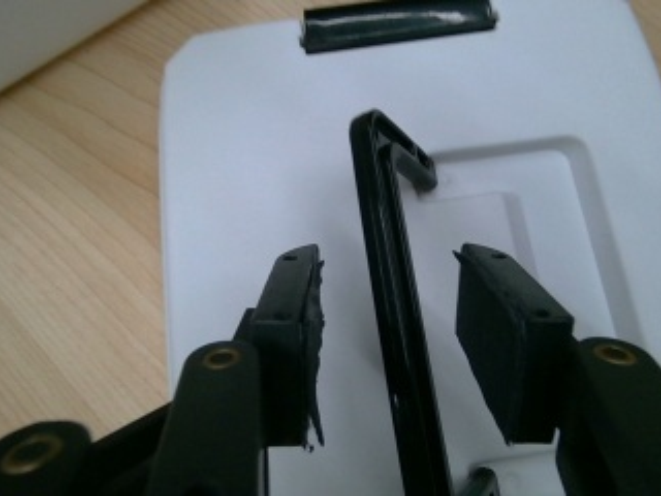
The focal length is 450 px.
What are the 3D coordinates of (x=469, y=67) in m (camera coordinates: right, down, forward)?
(0.049, -0.064, 0.155)

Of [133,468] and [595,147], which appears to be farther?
[595,147]

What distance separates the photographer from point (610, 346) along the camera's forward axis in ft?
0.222

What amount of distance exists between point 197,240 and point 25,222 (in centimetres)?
7.7

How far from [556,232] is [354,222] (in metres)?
0.068

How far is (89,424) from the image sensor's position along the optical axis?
0.520ft

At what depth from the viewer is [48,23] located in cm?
17.5

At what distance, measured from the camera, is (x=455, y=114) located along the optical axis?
0.152 m

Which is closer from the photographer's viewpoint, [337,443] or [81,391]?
[337,443]

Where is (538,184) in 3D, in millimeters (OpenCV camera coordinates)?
(71, -22, 149)

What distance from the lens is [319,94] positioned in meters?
0.160

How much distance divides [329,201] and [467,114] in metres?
0.056

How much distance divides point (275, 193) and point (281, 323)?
0.087 metres

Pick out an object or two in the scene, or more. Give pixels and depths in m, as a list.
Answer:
- flat white plastic lid (228, 168): 0.157 m

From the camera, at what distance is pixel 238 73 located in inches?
6.48

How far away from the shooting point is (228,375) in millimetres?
66

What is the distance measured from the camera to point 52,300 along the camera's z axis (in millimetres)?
170

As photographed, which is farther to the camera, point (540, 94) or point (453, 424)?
point (540, 94)
